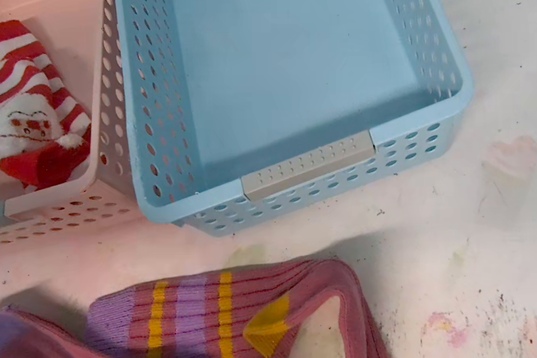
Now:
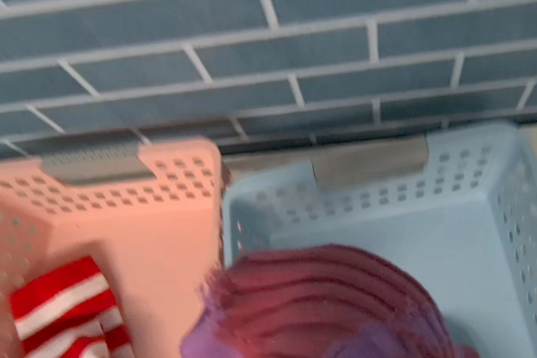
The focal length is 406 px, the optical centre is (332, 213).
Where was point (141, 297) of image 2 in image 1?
[67, 48]
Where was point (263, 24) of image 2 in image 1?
out of view
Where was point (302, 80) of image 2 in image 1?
out of view
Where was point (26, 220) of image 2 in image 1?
out of view
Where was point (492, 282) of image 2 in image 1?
out of view
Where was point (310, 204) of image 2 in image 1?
out of view
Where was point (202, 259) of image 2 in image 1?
hidden
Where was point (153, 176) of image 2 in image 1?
out of view
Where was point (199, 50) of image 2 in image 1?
out of view
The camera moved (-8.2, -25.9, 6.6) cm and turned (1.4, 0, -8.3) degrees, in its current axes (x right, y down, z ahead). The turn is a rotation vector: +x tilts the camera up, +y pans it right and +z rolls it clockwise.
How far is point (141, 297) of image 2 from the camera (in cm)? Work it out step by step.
Same point in image 1: (67, 48)
Lens distortion: small, but non-square pixels can throw off triangulation
Estimated depth ≈ 36.1 cm
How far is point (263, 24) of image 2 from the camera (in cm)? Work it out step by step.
Same point in image 1: out of view, so can't triangulate
Estimated depth ≈ 27.9 cm
